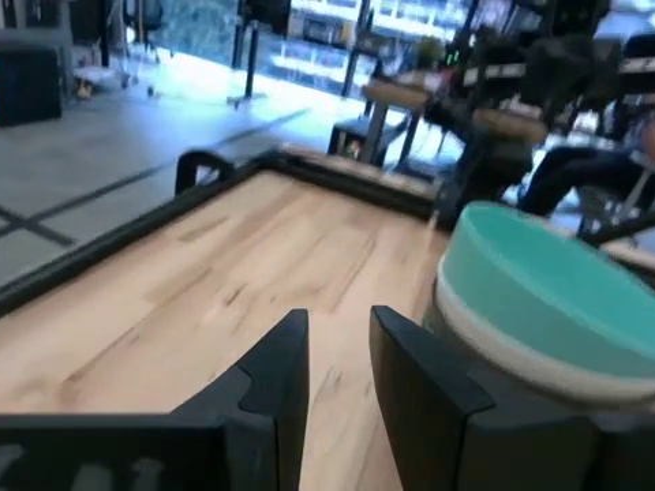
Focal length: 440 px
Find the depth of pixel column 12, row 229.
Estimated at 1.83 m.
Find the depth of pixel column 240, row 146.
Estimated at 3.36 m.
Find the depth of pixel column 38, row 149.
Estimated at 2.58 m.
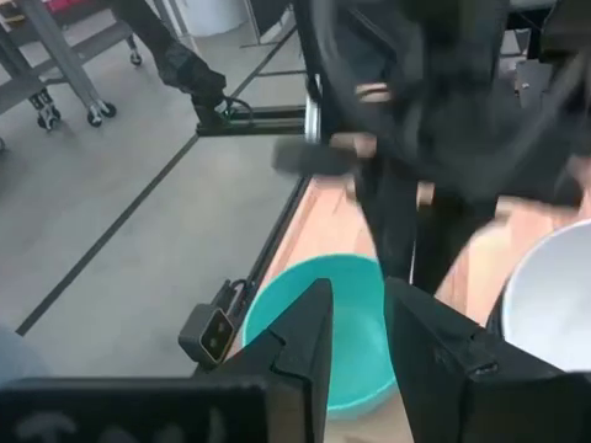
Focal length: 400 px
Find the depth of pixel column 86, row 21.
Estimated at 3.70 m.
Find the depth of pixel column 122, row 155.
Estimated at 2.69 m.
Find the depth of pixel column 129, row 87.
Estimated at 3.64 m.
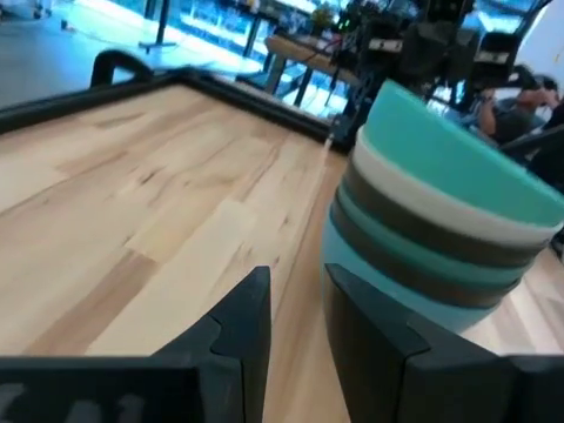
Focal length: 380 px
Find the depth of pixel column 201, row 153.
Estimated at 0.50 m.
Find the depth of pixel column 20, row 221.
Estimated at 0.28 m.
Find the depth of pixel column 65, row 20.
Estimated at 3.82 m.
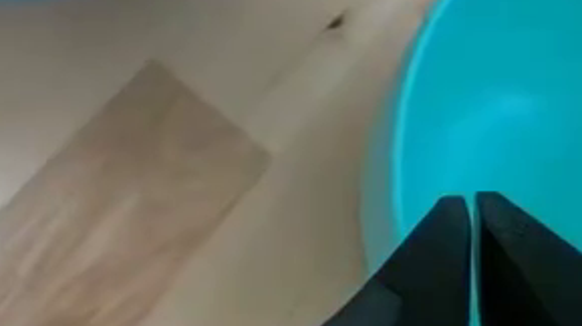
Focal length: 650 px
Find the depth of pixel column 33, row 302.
Estimated at 0.18 m.
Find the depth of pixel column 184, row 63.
Estimated at 0.20 m.
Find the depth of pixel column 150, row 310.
Estimated at 0.19 m.
